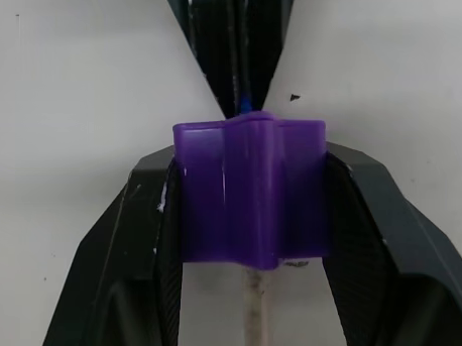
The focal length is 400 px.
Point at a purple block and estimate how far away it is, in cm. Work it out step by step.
Position in the image: (248, 190)
Edge pixels: (249, 113), (256, 268)
Size in the image = sqrt((256 - 249)^2 + (268 - 113)^2) = 155 px
True size ≈ 3.0 cm
Depth = focal length * true size / size in the image = 400 * 3.0 / 155 = 7.7 cm
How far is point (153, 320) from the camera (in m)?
0.062
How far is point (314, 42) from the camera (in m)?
0.104
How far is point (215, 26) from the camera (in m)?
0.080
